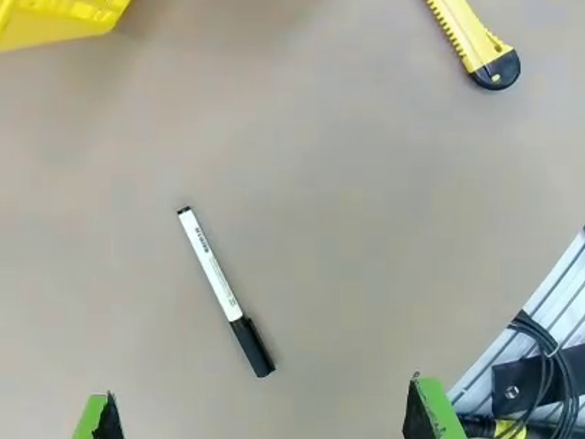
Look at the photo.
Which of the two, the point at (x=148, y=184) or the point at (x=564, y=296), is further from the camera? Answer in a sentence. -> Of the point at (x=148, y=184) and the point at (x=564, y=296), the more distant from the viewpoint is the point at (x=564, y=296).
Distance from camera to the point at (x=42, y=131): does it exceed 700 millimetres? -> no
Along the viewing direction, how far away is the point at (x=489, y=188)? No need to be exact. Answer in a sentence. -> Judging by eye, the point at (x=489, y=188) is 343 millimetres from the camera.
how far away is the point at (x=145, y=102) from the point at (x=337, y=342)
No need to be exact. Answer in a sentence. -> The 3D distance between the point at (x=337, y=342) and the point at (x=145, y=102) comes to 221 millimetres.
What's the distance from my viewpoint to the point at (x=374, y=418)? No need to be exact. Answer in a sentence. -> The distance between the lens and the point at (x=374, y=418) is 386 millimetres.
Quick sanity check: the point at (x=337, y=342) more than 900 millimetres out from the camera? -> no
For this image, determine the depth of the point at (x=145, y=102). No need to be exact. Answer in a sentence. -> The point at (x=145, y=102) sits 345 millimetres from the camera.
